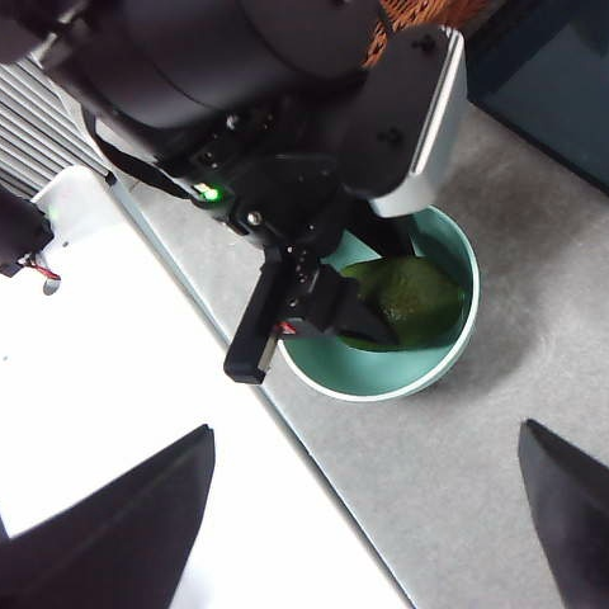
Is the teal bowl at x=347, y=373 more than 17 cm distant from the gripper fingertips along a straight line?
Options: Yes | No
Yes
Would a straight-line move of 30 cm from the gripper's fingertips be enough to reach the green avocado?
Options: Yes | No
Yes
